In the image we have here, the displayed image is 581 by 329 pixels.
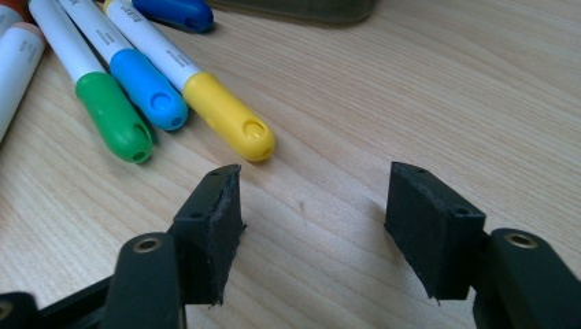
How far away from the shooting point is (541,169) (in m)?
0.119

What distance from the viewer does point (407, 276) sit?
0.324 feet

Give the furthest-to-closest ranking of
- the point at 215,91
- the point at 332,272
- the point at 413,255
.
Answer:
the point at 215,91
the point at 332,272
the point at 413,255

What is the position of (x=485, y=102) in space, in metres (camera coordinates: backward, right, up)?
(-0.137, 0.091, 0.029)

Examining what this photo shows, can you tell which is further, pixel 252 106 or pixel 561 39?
pixel 561 39

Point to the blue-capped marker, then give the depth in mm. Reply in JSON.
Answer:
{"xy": [147, 89], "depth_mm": 124}

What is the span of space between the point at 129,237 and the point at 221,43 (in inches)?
4.31

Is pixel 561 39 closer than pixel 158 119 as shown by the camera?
No

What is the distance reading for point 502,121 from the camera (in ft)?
0.431

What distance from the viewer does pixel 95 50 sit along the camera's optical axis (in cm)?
15.2

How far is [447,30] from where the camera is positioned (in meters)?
0.165

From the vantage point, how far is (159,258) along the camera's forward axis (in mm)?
59

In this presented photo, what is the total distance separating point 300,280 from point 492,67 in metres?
0.141

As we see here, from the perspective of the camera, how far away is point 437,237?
0.065m

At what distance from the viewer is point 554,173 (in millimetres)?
118

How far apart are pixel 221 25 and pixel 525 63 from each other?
0.533ft

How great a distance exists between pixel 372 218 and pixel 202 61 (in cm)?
11.5

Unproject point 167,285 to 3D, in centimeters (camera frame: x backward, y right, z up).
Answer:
(-5.3, -2.2, -2.2)

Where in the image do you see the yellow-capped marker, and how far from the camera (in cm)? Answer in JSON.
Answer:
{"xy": [226, 119], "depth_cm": 11.5}
